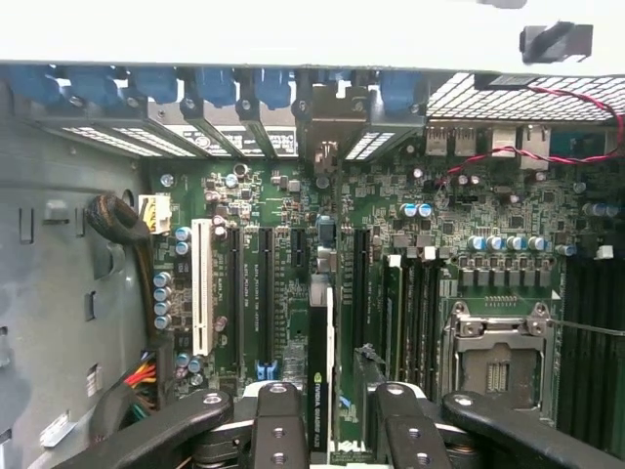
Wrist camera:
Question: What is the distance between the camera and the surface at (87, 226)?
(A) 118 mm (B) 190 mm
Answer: (B)

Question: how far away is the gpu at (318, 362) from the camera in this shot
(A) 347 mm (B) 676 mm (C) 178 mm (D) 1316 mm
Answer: (C)

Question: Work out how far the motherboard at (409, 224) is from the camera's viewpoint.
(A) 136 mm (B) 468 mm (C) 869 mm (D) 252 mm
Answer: (D)

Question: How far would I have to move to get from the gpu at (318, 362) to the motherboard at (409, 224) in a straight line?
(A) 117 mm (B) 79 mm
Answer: (A)

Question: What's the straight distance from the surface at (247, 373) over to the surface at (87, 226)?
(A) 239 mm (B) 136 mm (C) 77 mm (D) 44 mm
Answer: (B)

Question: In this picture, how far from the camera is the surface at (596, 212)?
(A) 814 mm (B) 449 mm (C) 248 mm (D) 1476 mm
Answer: (C)

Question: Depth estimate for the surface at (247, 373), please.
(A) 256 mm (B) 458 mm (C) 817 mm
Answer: (A)

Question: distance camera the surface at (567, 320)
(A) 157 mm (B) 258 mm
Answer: (B)

